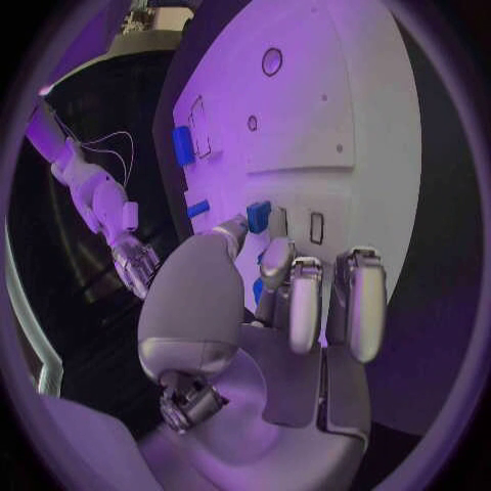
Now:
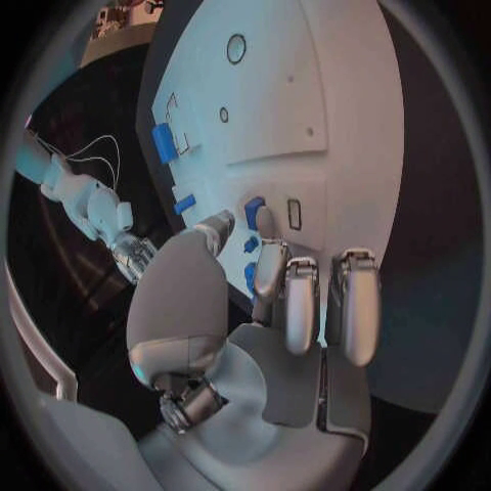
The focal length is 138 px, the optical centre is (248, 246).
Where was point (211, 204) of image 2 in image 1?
[226, 211]
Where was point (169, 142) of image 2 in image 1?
[188, 145]
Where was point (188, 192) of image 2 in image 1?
[202, 198]
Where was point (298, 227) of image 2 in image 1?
[319, 241]
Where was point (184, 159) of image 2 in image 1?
[202, 163]
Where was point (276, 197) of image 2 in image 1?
[299, 210]
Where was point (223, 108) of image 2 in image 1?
[252, 117]
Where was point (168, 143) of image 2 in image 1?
[187, 146]
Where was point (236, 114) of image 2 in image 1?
[267, 124]
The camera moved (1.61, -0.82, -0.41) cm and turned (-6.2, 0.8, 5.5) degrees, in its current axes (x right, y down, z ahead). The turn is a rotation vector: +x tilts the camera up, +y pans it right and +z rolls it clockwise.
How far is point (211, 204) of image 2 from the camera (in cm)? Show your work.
In image 1: (226, 211)
Lens distortion: too large to triangulate
Depth by eye ≈ 21.2 cm
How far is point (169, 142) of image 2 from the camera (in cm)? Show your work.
In image 1: (188, 145)
Lens distortion: too large to triangulate
Depth by eye ≈ 19.8 cm
